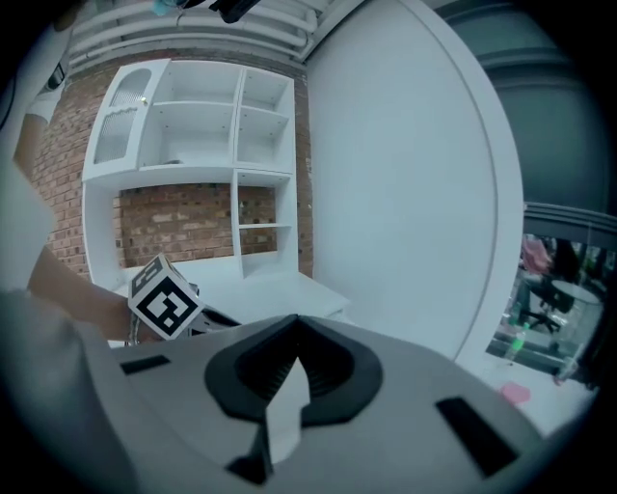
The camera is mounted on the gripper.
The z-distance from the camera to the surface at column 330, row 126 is 803 millimetres.
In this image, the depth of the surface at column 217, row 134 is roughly 635 millimetres.
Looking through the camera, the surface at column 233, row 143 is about 518 millimetres away.
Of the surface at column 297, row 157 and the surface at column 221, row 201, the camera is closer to the surface at column 221, row 201.
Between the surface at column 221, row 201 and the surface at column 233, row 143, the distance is 363 millimetres.
